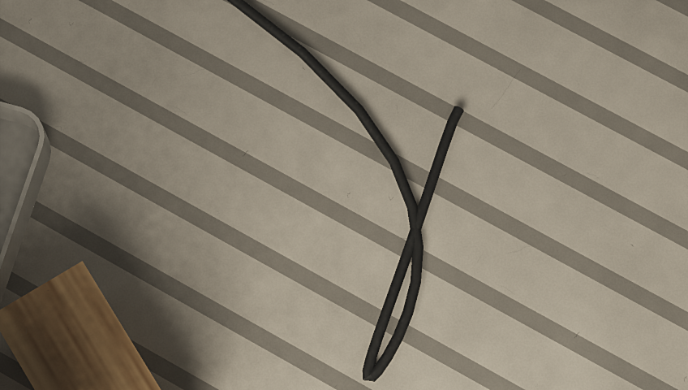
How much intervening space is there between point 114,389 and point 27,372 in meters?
0.040

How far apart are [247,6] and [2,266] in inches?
7.13

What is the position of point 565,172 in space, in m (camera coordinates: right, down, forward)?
(0.109, -0.011, 1.003)

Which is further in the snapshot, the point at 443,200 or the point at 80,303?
the point at 443,200

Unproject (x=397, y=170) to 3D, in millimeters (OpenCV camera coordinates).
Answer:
(27, -12, 997)

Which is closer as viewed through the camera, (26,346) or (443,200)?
(26,346)

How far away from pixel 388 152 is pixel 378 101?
0.029m

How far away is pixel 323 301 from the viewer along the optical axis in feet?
3.226

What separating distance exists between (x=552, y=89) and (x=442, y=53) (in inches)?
2.30

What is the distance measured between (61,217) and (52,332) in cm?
9.6

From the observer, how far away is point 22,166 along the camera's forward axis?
100.1 centimetres

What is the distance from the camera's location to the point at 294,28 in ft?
3.364

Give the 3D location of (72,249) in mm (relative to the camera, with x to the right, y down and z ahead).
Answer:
(-133, 26, 991)

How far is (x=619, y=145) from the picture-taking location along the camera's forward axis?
3.302ft

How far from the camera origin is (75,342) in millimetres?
914

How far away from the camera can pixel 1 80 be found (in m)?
1.017

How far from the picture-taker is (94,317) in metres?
0.918

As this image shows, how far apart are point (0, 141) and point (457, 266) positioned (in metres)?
0.234

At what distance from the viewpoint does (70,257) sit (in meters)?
0.990

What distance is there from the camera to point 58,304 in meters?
0.920
